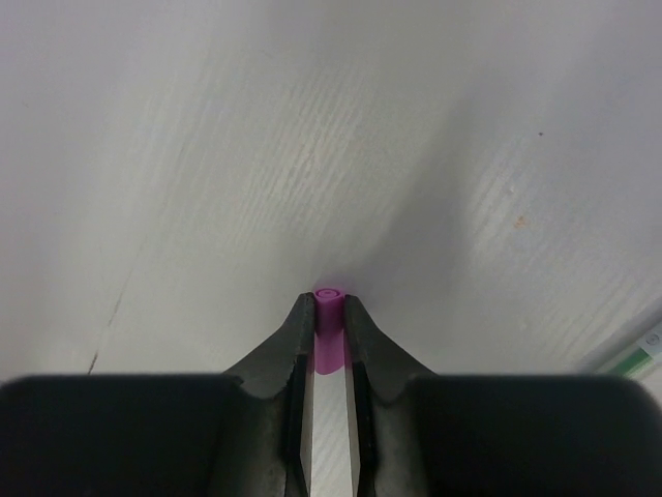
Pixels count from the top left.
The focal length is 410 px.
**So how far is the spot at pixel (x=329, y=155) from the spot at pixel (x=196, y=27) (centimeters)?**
6.2 centimetres.

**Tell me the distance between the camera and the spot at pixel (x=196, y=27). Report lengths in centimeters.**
13.5 centimetres.

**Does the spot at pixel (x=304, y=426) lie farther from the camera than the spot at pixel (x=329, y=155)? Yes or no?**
No.

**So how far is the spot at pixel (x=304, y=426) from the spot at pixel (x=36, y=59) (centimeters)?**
16.5 centimetres.

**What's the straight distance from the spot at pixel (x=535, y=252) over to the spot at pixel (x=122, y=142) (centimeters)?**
15.4 centimetres.

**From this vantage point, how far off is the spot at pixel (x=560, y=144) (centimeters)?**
12.3 centimetres.

